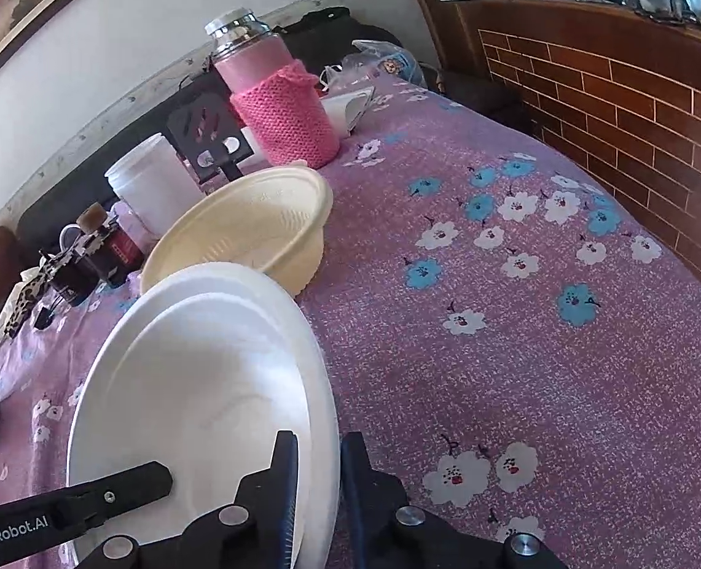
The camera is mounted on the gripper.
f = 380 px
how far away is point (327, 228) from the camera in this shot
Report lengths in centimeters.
Estimated at 28.8 centimeters.
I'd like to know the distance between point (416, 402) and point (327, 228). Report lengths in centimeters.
I get 16.4 centimeters.
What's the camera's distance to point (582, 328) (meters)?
Close to 0.155 meters.
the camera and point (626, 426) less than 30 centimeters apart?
yes
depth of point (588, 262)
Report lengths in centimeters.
It's about 17.5 centimeters away.
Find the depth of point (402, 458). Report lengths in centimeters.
Point (402, 458) sits about 14.8 centimeters away.
